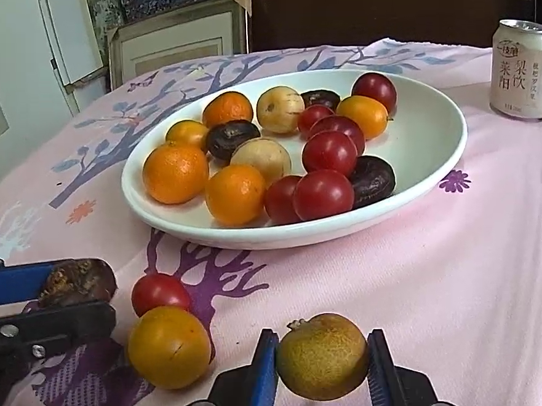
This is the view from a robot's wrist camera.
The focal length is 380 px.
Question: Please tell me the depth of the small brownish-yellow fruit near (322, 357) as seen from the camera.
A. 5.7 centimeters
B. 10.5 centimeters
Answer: B

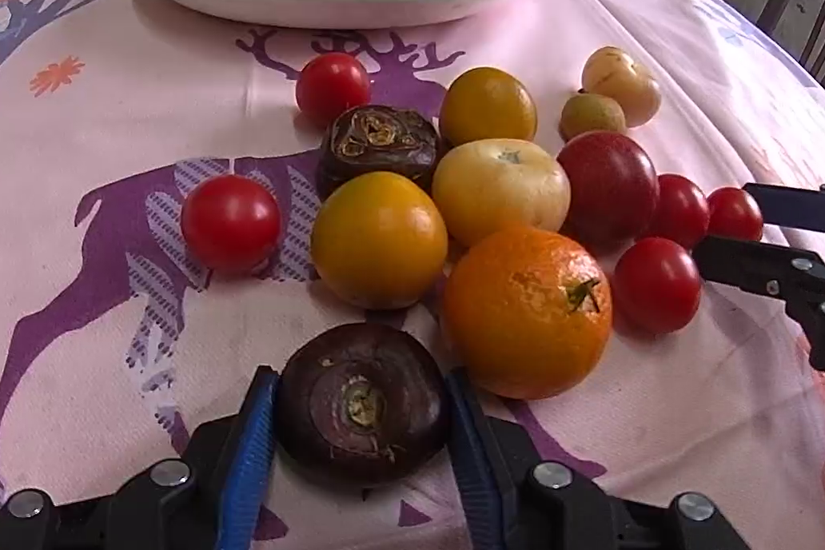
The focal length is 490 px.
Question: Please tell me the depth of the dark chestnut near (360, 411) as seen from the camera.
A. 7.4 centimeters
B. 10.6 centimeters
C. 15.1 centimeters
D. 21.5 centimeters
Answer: B

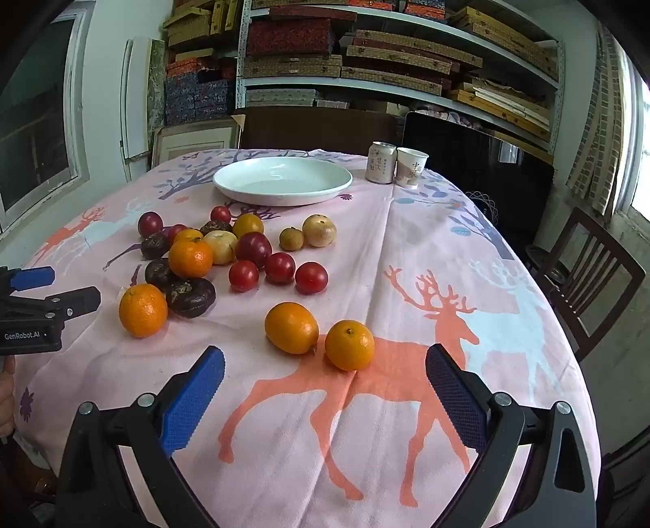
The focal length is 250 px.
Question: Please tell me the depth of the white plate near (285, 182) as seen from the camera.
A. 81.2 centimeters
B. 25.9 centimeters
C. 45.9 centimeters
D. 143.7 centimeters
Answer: C

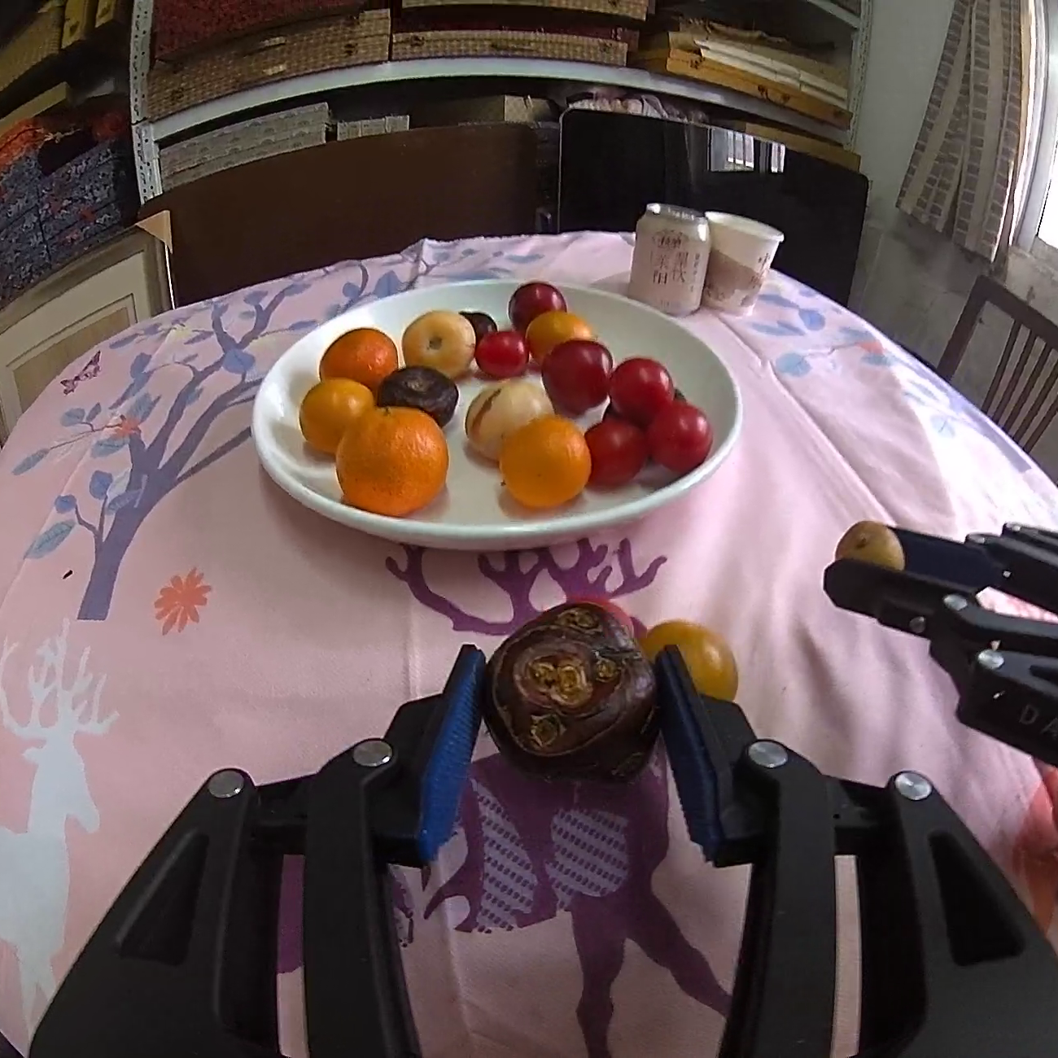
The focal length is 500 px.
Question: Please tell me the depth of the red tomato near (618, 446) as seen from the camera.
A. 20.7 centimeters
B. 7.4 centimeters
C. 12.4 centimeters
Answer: A

